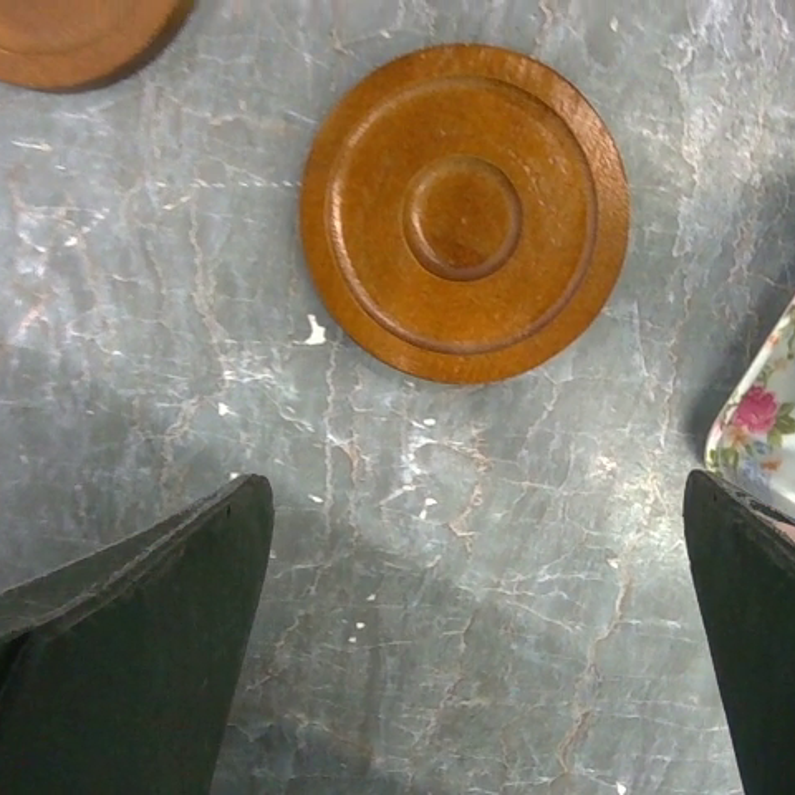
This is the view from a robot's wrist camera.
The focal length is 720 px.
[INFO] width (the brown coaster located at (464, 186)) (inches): 4.2
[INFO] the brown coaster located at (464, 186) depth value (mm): 237
